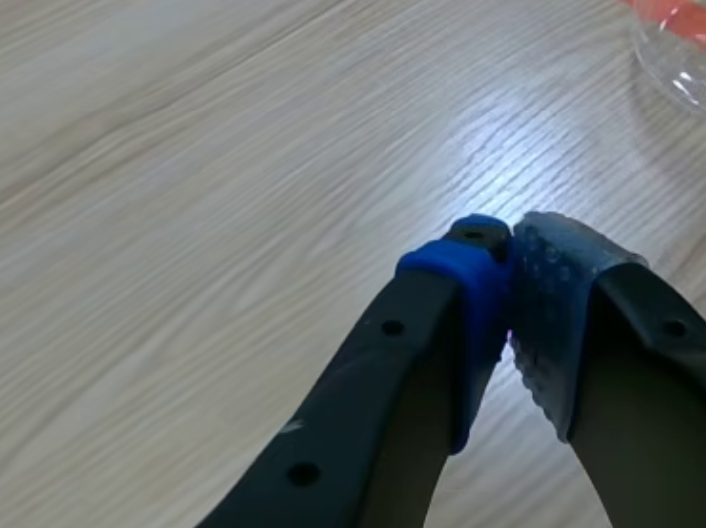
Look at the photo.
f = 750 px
Question: Using depth, how far is the table at pixel (x=121, y=126) from pixel (x=416, y=33) (cm)? Just the number.
Answer: 12.3

Question: Going by depth from the camera, is pixel (x=41, y=498) the nearer one relative to the table at pixel (x=121, y=126)? Write 1 for yes and 0 for no.
Answer: 1

Question: Now determine: pixel (x=60, y=117) or pixel (x=273, y=338), which is farther from the camera?
Answer: pixel (x=60, y=117)

